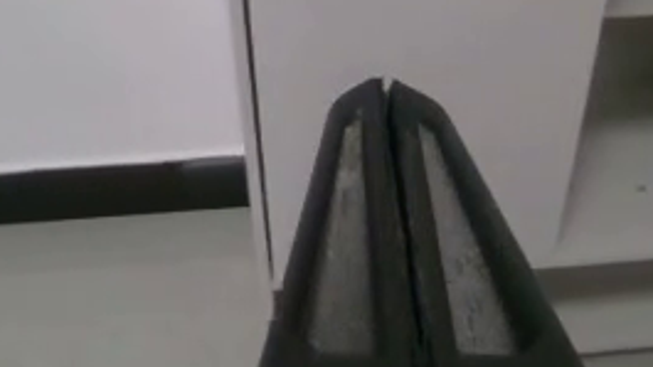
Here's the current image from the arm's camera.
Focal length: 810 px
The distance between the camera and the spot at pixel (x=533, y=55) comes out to 53.4 cm.
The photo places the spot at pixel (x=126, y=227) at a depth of 86.4 cm.
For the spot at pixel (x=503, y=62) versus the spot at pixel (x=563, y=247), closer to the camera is the spot at pixel (x=503, y=62).
